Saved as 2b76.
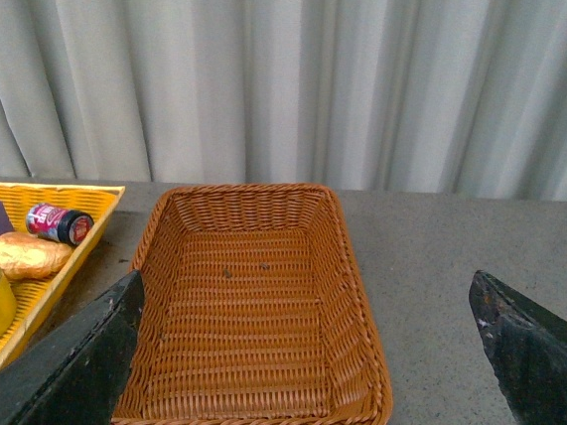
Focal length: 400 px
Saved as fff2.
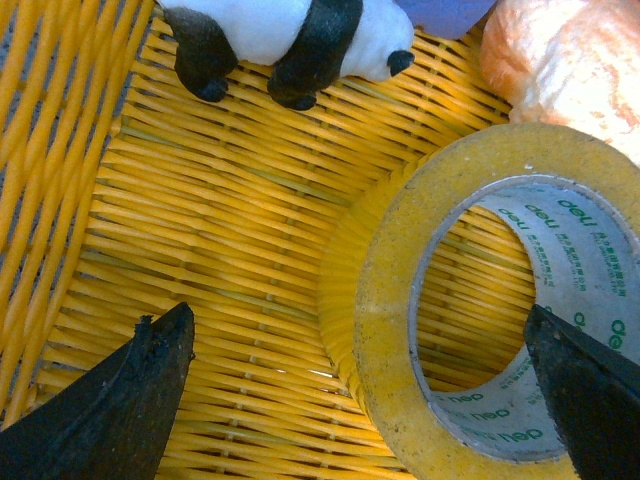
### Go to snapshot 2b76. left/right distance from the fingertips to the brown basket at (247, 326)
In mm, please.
28 left

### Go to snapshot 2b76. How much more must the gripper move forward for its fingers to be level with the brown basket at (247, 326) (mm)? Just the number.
211

